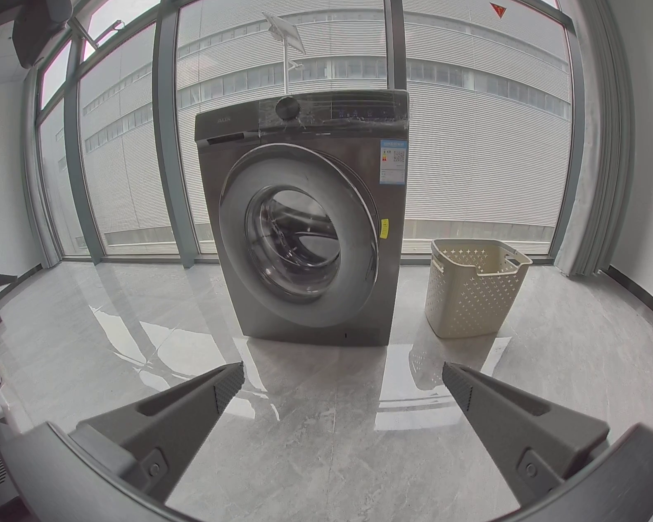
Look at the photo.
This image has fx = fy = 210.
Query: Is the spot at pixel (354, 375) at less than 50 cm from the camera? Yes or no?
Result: no
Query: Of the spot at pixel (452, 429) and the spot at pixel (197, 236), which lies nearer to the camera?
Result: the spot at pixel (452, 429)
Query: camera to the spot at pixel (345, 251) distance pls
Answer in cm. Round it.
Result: around 62 cm
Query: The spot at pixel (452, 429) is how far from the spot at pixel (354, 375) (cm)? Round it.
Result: around 36 cm
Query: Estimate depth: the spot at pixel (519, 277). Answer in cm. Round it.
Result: around 62 cm
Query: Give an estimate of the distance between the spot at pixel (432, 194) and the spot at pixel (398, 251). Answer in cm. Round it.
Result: around 87 cm
